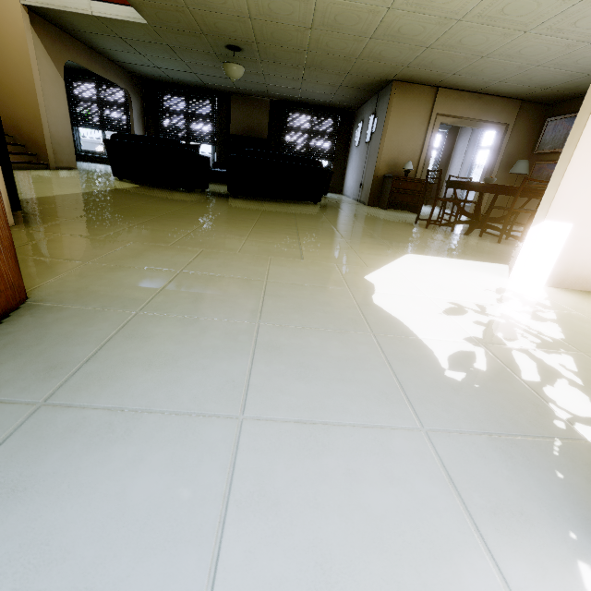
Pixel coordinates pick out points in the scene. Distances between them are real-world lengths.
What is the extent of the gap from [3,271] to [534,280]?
324 centimetres

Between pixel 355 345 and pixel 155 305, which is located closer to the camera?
pixel 355 345

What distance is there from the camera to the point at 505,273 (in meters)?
2.63

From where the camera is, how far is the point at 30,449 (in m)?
0.63

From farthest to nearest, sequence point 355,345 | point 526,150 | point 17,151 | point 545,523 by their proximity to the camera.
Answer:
point 526,150 → point 17,151 → point 355,345 → point 545,523

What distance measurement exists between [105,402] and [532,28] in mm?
6373

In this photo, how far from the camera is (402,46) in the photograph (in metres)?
5.11

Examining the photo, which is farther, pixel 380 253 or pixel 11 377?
pixel 380 253

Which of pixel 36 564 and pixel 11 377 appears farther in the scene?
pixel 11 377

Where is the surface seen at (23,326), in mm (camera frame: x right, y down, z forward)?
(-954, 108, 1036)

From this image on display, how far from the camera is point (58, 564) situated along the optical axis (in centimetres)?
47

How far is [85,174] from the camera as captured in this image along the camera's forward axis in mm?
6582

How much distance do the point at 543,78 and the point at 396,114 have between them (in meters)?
2.72

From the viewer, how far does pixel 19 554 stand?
18.6 inches

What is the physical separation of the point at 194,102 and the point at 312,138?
166 inches

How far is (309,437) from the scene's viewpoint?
0.75 metres

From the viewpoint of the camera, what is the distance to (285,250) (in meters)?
2.45

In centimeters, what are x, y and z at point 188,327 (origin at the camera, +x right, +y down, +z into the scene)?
(-42, 13, 116)

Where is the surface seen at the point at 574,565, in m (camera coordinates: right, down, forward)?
(0.52, 0.50, 0.55)

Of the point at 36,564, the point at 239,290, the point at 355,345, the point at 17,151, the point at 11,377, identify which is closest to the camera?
the point at 36,564

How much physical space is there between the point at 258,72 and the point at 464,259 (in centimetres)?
747

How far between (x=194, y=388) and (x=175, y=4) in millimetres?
6387

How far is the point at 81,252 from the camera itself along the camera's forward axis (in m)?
1.81
